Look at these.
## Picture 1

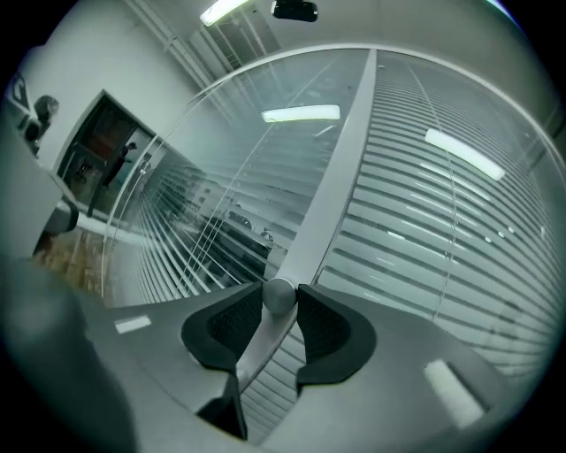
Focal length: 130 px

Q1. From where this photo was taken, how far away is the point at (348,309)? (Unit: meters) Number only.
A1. 0.055

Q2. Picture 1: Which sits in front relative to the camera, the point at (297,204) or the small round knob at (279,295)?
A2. small round knob at (279,295)

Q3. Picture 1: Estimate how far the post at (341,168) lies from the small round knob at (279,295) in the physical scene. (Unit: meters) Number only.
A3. 0.141

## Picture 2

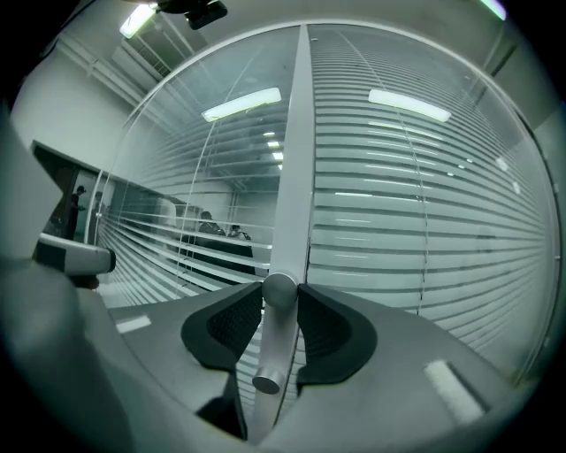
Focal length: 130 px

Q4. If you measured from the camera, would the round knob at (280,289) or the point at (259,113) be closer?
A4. round knob at (280,289)

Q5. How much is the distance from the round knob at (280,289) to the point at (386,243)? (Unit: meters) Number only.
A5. 0.116

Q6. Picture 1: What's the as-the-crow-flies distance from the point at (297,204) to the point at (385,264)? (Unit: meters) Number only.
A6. 0.129

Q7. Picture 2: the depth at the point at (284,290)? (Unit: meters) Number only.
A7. 0.109

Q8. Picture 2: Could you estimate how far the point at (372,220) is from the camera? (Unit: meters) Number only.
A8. 0.133

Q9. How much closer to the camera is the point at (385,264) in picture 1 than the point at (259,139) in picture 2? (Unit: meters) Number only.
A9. 0.071

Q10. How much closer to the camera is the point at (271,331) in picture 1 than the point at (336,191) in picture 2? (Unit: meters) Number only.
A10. 0.034

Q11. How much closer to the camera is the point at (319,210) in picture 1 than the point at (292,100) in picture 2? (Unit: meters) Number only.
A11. 0.021

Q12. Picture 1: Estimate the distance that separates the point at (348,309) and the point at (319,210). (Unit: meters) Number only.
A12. 0.089

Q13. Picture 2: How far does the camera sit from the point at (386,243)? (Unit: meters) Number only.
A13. 0.116

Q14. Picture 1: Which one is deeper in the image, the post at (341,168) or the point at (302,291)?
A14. post at (341,168)

